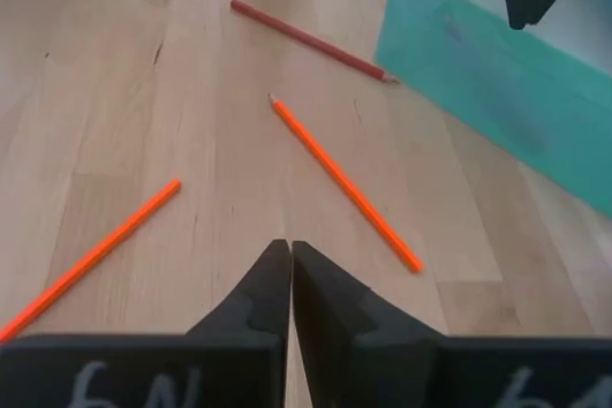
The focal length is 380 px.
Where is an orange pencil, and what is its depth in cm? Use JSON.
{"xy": [320, 155], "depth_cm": 27.2}
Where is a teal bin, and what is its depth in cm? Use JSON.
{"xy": [528, 83], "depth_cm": 25.7}
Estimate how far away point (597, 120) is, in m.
0.241
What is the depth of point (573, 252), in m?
0.254
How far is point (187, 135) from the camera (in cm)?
27.7
